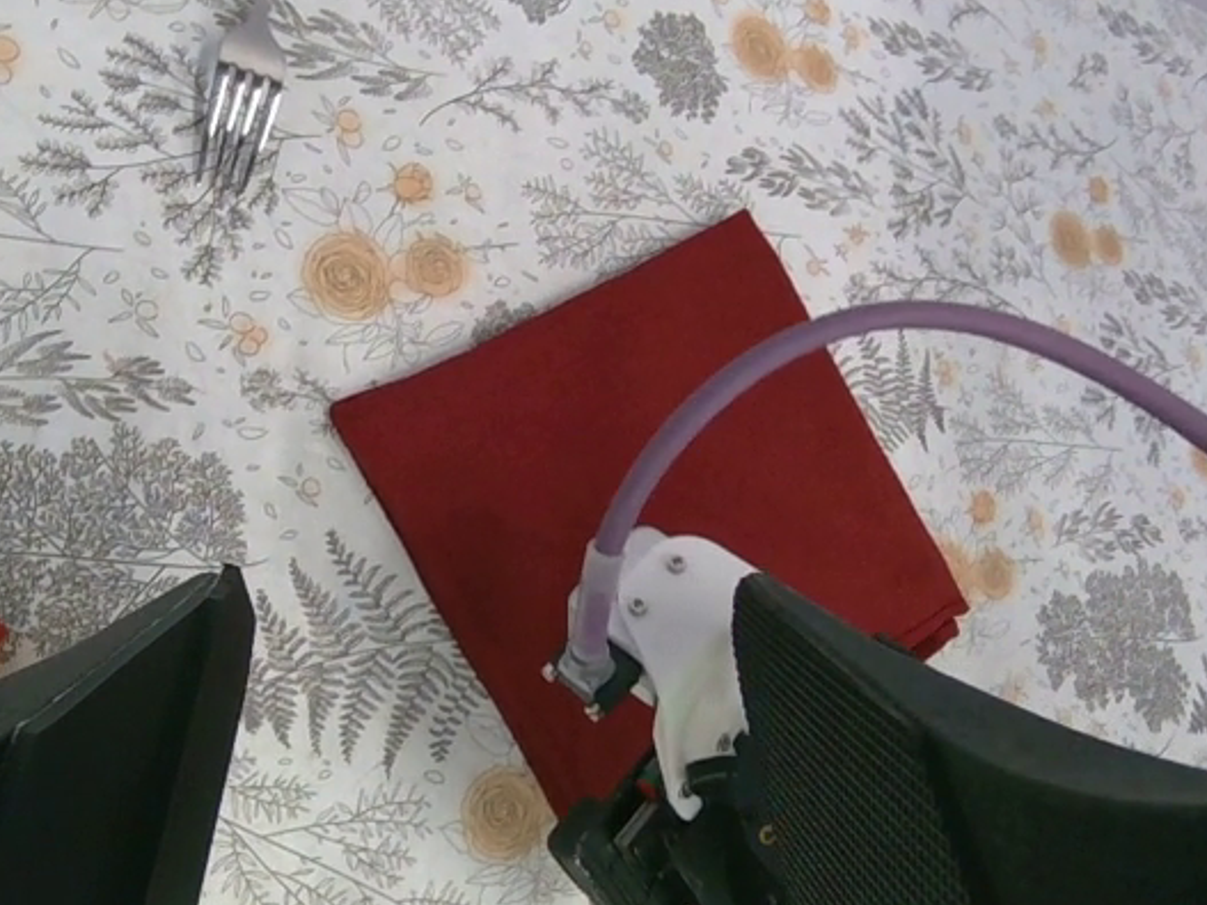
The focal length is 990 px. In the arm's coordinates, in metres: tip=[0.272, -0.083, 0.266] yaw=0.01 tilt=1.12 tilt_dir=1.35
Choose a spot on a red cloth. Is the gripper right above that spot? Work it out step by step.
Red cloth: pixel (491, 443)
Where the gripper would land: (204, 626)
Error right in the image ≈ 0.118 m
Error up in the image ≈ 0.082 m
Image right, in the arm's axes = (cos(yaw), sin(yaw)) = (cos(0.01), sin(0.01)) = (1.000, 0.010)
Image up, in the arm's axes = (-sin(yaw), cos(yaw)) = (-0.010, 1.000)
Move = error right · image right + error up · image up = 0.118 · (1.000, 0.010) + 0.082 · (-0.010, 1.000) = (0.117, 0.083) m
Target = tip + move = (0.272, -0.083) + (0.117, 0.083) = (0.389, 0.000) m
Length of the move = √(0.117² + 0.083²) = 0.143 m
Lined up (within 0.02 m)? 0.143 ≥ 0.02, so no
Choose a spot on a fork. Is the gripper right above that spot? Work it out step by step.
Fork: pixel (248, 65)
Where the gripper would land: (204, 626)
Error right in the image ≈ 0.001 m
Error up in the image ≈ 0.233 m
Image right, in the arm's axes = (cos(yaw), sin(yaw)) = (cos(0.01), sin(0.01)) = (1.000, 0.010)
Image up, in the arm's axes = (-sin(yaw), cos(yaw)) = (-0.010, 1.000)
Move = error right · image right + error up · image up = 0.001 · (1.000, 0.010) + 0.233 · (-0.010, 1.000) = (-0.001, 0.233) m
Target = tip + move = (0.272, -0.083) + (-0.001, 0.233) = (0.271, 0.150) m
Length of the move = √((-0.001)² + 0.233²) = 0.233 m
Lined up (within 0.02 m)? 0.233 ≥ 0.02, so no
